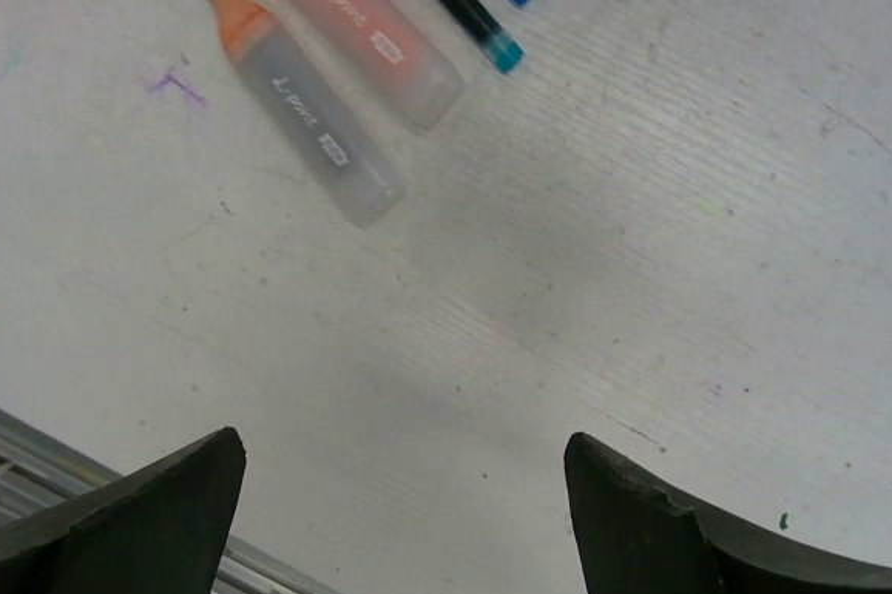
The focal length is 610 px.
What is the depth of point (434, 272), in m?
0.246
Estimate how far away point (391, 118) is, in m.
0.228
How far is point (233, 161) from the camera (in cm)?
24.4
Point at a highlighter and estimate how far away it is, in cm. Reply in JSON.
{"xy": [340, 153], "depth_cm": 22.3}
